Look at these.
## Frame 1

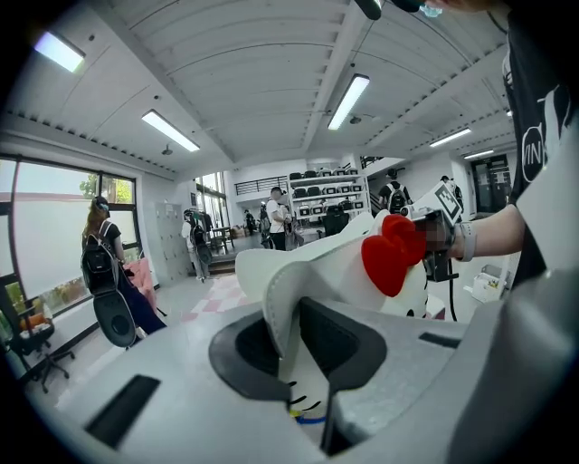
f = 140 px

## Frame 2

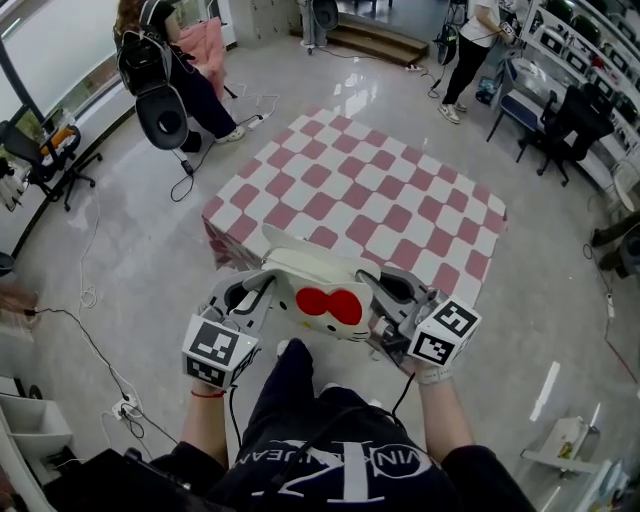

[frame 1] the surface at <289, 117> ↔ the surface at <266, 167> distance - 3.4 m
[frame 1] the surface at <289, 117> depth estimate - 2.1 m
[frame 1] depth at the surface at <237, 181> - 5.4 m
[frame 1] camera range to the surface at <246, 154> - 3.4 m
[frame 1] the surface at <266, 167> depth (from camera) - 5.3 m
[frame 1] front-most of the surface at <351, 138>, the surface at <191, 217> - the surface at <191, 217>
